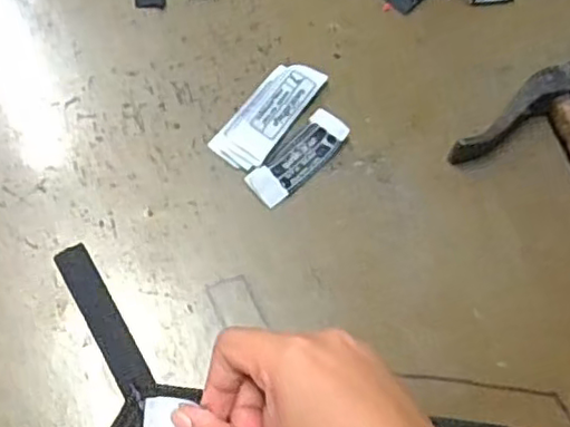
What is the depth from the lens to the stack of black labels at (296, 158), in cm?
36.1
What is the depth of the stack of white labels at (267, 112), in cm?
36.8
